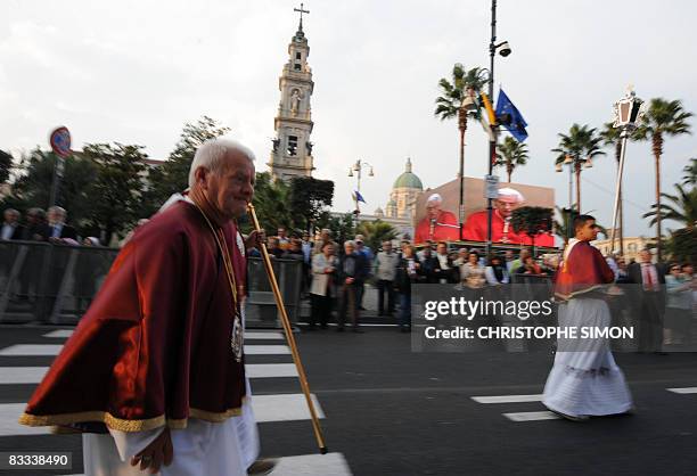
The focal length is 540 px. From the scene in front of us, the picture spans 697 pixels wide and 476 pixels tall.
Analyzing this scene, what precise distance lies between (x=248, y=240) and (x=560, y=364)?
144 inches

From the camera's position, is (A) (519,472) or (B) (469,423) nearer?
(A) (519,472)

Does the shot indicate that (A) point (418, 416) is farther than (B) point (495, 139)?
No

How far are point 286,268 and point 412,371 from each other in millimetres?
4360

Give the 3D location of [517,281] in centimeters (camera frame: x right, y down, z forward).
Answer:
(347, 90, 1113)

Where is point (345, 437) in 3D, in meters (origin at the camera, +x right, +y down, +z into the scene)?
(-0.02, 1.50, 4.07)

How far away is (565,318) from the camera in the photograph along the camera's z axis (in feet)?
18.2

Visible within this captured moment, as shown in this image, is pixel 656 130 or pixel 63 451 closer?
pixel 63 451

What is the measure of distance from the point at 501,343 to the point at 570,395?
16.1 ft

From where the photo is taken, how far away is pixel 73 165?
27.9 meters

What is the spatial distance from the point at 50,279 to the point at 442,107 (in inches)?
1217

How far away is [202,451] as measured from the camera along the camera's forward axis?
6.91 ft

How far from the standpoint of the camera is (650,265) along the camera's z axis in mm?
10039

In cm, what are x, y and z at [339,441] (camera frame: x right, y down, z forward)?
(-6, 149, 399)

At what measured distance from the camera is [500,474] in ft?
11.4

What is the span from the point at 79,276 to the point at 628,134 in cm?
1398

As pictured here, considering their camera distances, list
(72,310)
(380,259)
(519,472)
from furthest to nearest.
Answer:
(380,259) > (72,310) > (519,472)

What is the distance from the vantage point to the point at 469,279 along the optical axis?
10.8 meters

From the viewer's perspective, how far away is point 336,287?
10578 mm

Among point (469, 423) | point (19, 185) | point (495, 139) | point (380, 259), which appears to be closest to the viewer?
point (469, 423)

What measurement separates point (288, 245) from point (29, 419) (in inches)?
371

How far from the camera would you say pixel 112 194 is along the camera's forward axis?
2897 cm

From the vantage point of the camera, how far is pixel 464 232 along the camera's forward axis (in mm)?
48062
